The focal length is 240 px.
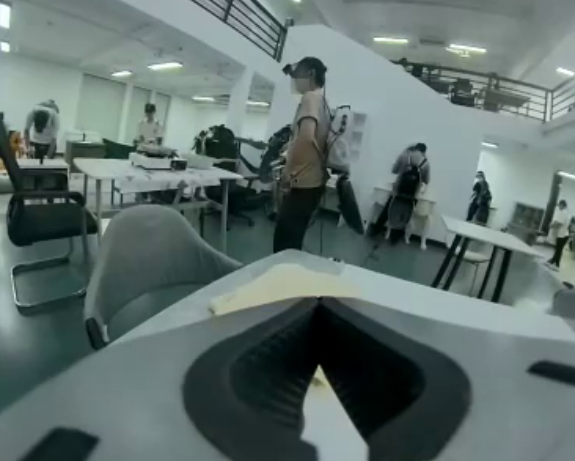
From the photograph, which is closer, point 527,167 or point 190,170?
point 190,170

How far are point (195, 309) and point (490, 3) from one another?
836.8 centimetres

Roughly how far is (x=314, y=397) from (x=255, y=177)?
9.125 feet

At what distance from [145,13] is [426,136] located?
14.830ft

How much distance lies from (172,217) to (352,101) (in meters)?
3.955

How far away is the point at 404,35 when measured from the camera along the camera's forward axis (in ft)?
19.157

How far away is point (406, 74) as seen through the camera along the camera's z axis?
3173 millimetres

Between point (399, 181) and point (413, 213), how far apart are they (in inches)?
30.22

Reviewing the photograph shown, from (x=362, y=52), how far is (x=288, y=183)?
372.9 centimetres

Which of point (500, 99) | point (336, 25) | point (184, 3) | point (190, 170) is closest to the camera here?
point (190, 170)

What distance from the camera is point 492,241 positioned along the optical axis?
1.353m

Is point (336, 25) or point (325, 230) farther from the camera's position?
point (336, 25)

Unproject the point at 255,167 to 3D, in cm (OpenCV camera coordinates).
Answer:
(-53.0, -99.2, 372.0)

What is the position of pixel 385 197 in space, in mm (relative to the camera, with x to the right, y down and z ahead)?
(1517, -478, 3469)

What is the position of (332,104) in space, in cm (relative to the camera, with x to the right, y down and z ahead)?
(79.5, -227.6, 386.5)

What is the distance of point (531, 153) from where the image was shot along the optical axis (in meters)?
3.860

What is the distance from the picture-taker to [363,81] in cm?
351.3

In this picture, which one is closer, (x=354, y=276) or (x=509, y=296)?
(x=354, y=276)

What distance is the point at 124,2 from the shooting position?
173.6cm

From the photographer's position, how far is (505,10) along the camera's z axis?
2.950m

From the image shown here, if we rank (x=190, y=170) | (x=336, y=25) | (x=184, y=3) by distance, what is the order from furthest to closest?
(x=336, y=25)
(x=184, y=3)
(x=190, y=170)

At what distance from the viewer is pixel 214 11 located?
111.07 inches

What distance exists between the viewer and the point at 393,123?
136.60 inches
